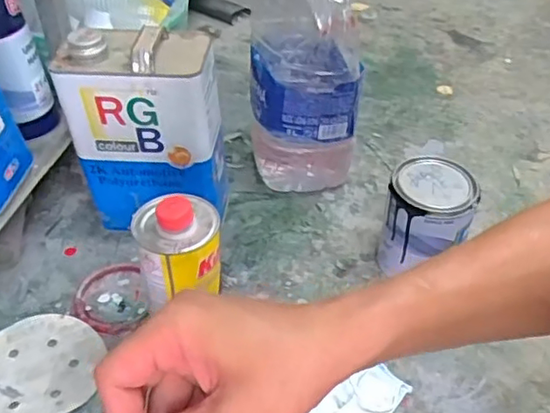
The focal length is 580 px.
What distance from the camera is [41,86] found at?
2.348 ft

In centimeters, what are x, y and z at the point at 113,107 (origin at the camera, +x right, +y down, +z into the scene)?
(-17.7, -10.9, 66.8)

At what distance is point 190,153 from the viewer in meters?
0.704

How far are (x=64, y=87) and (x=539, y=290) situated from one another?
21.33 inches

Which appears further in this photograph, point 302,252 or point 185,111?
point 302,252

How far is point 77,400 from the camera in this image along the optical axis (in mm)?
613

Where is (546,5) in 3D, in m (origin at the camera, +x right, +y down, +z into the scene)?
(0.672, -0.497, 1.400)

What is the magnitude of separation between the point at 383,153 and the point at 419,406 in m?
0.438

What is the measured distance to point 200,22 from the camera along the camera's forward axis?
4.009ft

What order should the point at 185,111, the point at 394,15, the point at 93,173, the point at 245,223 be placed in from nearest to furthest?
1. the point at 185,111
2. the point at 93,173
3. the point at 245,223
4. the point at 394,15

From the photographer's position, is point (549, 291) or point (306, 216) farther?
point (306, 216)

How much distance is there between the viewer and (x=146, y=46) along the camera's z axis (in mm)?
654

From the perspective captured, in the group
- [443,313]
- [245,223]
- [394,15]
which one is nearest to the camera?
[443,313]

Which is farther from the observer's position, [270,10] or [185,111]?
[270,10]

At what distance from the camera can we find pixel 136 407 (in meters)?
0.287

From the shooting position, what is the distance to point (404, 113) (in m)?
1.011

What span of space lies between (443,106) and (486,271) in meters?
0.768

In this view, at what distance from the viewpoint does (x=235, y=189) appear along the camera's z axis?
855mm

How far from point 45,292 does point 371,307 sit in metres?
0.537

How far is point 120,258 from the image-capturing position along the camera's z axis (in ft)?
2.520

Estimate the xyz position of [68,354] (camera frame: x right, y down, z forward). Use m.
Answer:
(-0.225, 0.163, 0.660)

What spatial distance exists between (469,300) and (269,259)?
47.2cm
